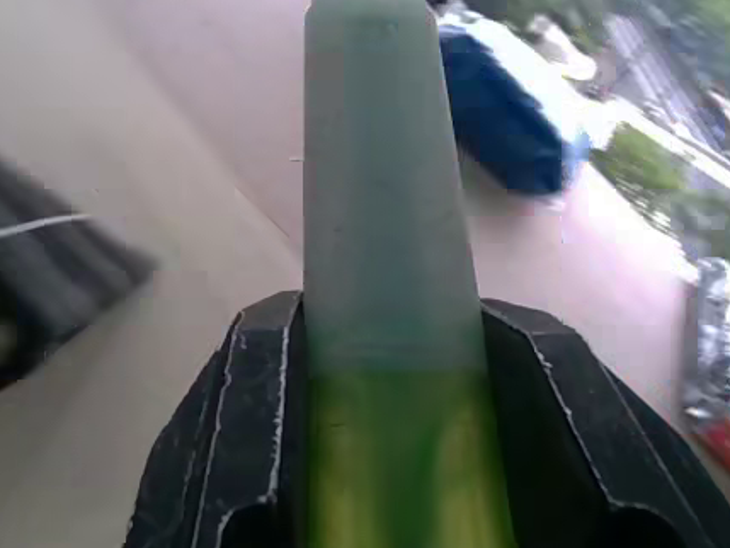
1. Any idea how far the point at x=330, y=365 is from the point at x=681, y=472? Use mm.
40 mm
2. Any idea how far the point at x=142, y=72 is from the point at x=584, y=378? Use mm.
305 mm
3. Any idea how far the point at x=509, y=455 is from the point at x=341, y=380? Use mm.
21 mm
